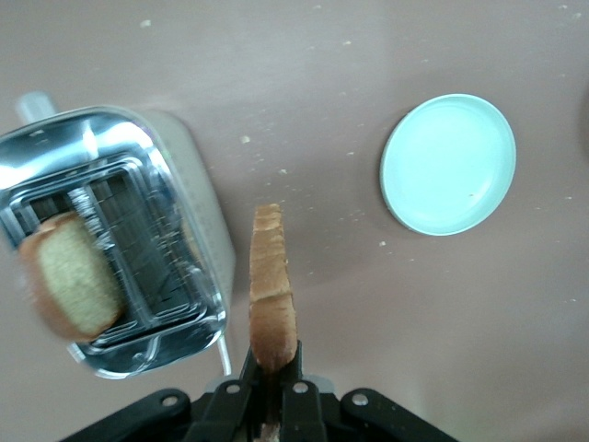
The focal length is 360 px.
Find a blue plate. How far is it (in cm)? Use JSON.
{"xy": [448, 157], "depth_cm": 51.3}
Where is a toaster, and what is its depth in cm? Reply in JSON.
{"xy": [125, 168], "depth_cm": 29.5}
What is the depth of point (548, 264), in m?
0.593
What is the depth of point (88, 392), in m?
0.551
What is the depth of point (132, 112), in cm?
29.9
